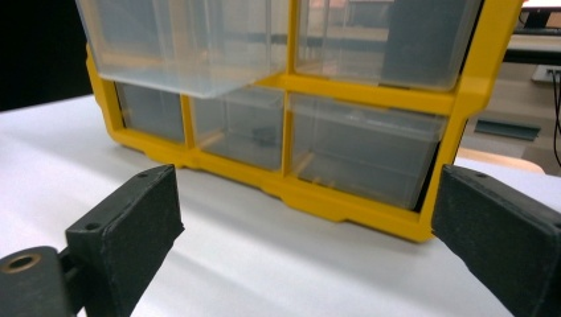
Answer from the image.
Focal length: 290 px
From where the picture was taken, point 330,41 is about 21 cm away.
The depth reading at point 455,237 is 9 cm.
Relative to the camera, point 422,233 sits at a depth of 21 cm.
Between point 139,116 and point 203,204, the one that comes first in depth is point 203,204.
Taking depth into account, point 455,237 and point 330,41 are 16 cm apart.
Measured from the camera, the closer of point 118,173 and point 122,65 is point 122,65.
